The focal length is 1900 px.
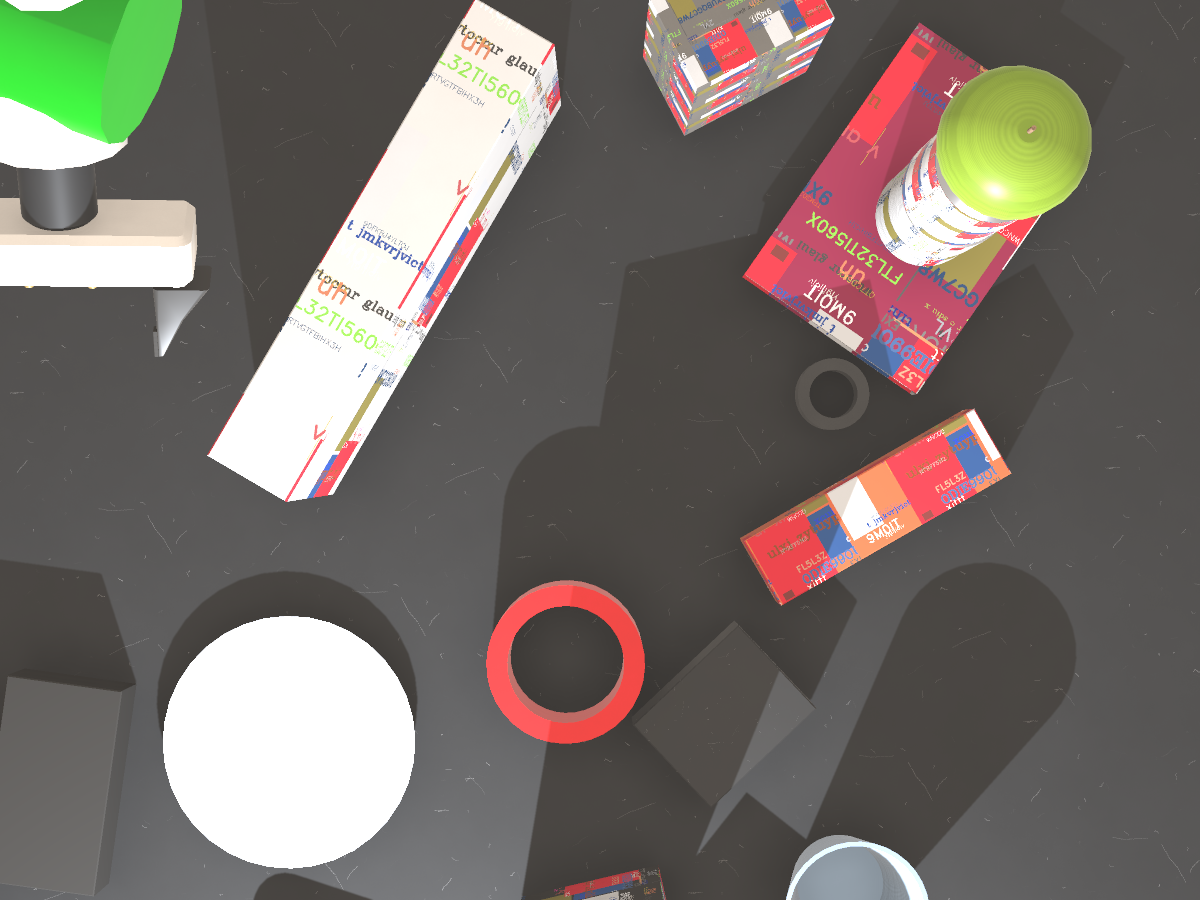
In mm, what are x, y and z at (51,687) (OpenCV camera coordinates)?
(-358, 155, 1243)

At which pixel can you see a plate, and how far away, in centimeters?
(289, 742), 127.9 centimeters

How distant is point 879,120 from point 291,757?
579 mm

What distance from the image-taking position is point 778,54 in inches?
45.20

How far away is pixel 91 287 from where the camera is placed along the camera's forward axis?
105.2 cm

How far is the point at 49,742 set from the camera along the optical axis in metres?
1.24

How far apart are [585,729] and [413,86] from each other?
0.45 m

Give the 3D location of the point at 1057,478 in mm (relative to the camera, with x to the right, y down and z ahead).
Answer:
(309, 19, 1284)

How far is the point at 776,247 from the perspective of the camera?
1263 mm

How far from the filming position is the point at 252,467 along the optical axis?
3.580ft

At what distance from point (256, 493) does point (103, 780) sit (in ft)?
0.70

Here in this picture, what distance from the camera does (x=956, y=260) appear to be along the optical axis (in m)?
1.26

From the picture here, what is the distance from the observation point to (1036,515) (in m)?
1.28

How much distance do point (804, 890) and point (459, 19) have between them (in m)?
0.63

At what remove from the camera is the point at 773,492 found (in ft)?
4.21
